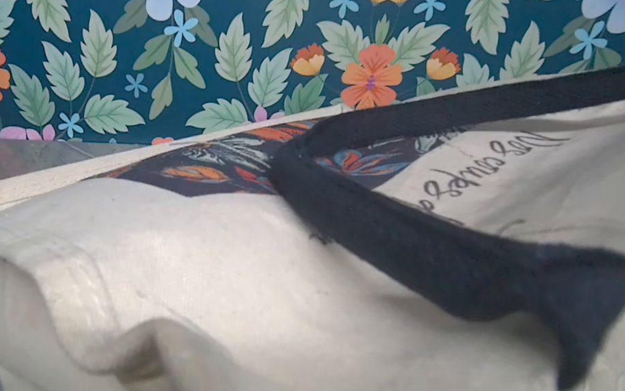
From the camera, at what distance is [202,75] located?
1.806ft

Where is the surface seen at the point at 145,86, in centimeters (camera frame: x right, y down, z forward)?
(-20.7, -12.7, 54.2)

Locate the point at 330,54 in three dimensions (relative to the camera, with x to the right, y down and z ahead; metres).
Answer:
(0.013, -0.154, 0.574)

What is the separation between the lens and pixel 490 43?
608mm

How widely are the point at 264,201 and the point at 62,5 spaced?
19.59 inches

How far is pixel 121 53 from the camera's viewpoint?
20.46 inches

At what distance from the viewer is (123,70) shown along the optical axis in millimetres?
528

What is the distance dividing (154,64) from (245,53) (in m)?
0.110

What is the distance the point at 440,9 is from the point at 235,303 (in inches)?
21.53

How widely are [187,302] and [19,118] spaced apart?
569 millimetres

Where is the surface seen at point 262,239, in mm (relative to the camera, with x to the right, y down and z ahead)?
(-13, 10, 112)

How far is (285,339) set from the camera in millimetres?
99

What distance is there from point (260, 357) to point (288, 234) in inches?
1.28

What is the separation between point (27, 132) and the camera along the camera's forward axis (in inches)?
20.99

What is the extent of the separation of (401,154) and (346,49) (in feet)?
1.347

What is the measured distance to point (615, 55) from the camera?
2.107 feet

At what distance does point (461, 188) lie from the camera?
0.167 m

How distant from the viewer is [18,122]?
0.526 m
